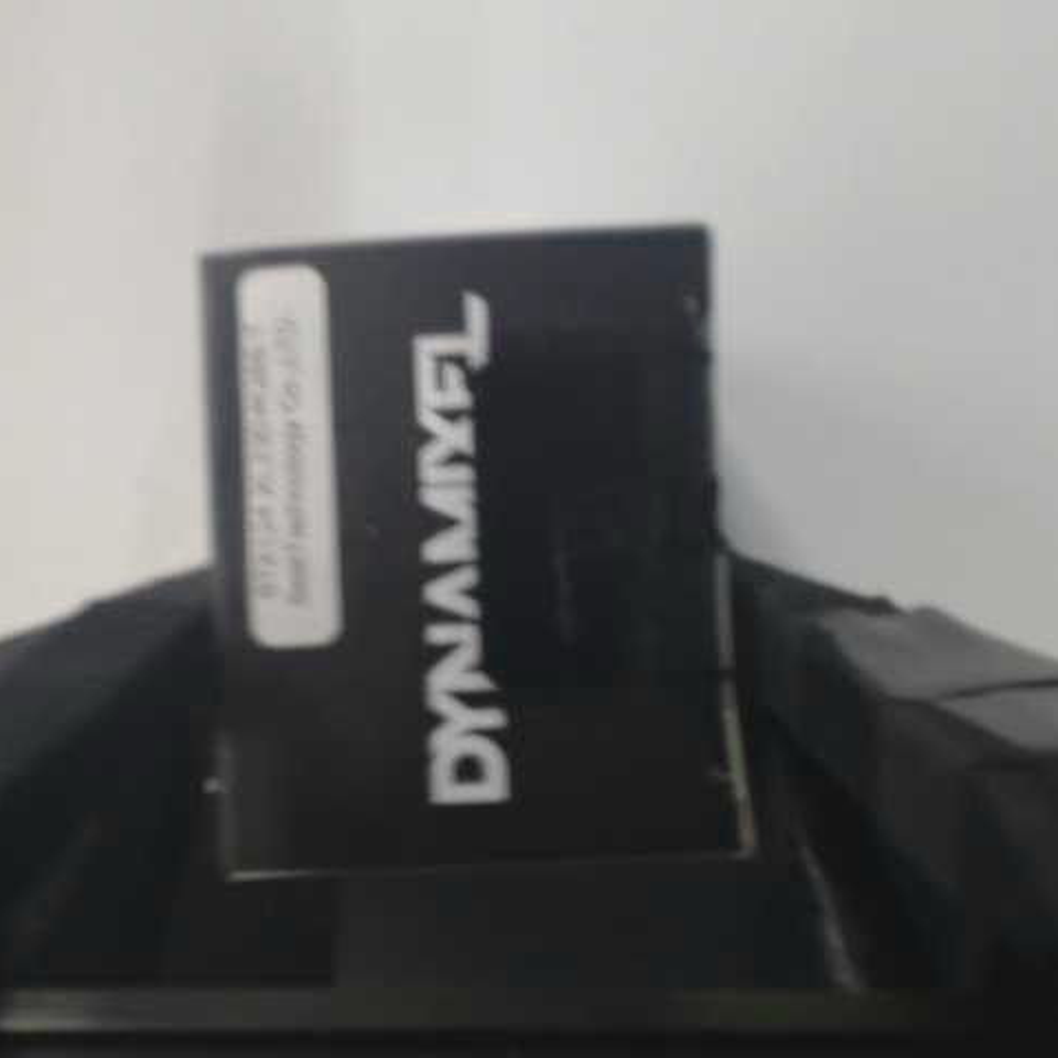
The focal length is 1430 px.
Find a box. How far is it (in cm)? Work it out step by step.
Location: (477, 671)
Edge pixels: (457, 239), (485, 863)
Span in pixels = sqrt((485 - 457)**2 + (863 - 239)**2) = 625 px
Actual span ~ 5.7 cm
Distance from the camera = focal length * actual span / span in pixels = 1430 * 5.7 / 625 = 13.0 cm
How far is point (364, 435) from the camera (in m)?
0.132
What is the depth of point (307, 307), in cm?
13.3
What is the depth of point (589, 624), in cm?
13.1
